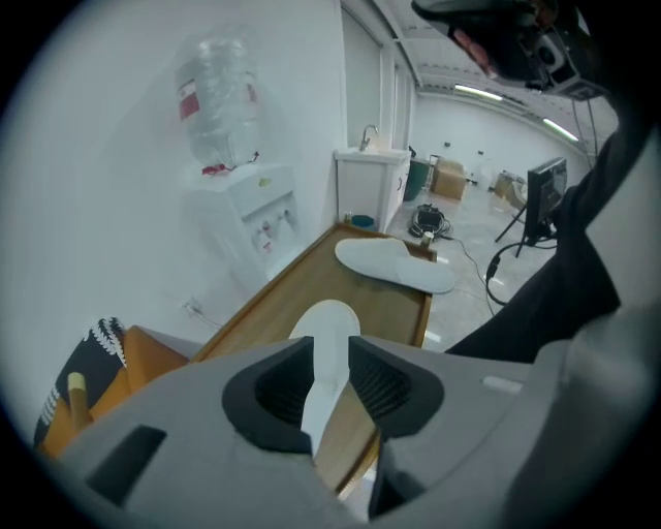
### How far back from the lens is the surface at x=300, y=308? I need it in centimeters. Just the number.
28.5

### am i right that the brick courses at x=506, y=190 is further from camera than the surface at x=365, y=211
Not in view

### The surface at x=305, y=270 vs the surface at x=229, y=257: is the first one nearer the camera?
Yes

